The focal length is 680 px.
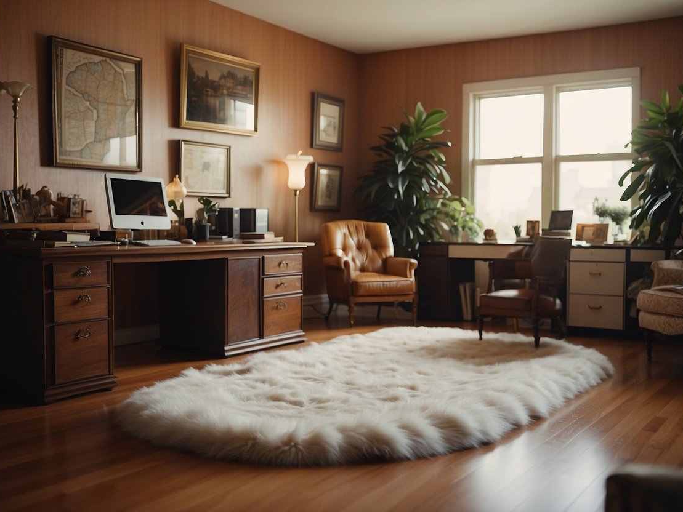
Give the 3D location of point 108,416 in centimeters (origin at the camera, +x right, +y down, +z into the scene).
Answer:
(-107, 74, 312)

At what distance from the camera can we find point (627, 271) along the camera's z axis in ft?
18.0

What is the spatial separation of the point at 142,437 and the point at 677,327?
3.26m

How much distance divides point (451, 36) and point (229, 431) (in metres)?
5.03

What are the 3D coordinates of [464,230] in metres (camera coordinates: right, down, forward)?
(1.22, -0.25, 6.74)

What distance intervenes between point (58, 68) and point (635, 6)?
446 cm

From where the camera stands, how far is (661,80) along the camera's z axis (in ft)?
19.2

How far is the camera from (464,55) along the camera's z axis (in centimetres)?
678

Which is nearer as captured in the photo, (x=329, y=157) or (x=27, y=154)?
(x=27, y=154)

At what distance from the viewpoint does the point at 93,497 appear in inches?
85.1

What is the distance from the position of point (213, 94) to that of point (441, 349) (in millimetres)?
2726

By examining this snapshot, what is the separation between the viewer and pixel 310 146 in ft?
21.7

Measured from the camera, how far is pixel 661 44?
585cm

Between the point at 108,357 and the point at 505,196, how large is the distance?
4.37 meters

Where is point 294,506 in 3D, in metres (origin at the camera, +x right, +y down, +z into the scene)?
(-0.15, 0.78, 2.11)

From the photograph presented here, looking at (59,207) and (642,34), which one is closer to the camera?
(59,207)

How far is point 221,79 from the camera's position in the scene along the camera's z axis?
5.52 metres

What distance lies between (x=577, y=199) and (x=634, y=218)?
2.81ft

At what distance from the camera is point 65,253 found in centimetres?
340

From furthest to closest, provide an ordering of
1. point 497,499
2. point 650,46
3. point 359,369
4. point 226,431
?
point 650,46 > point 359,369 > point 226,431 > point 497,499

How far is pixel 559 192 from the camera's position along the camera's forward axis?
643 centimetres

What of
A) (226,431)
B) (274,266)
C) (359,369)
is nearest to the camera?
(226,431)

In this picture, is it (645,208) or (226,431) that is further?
(645,208)
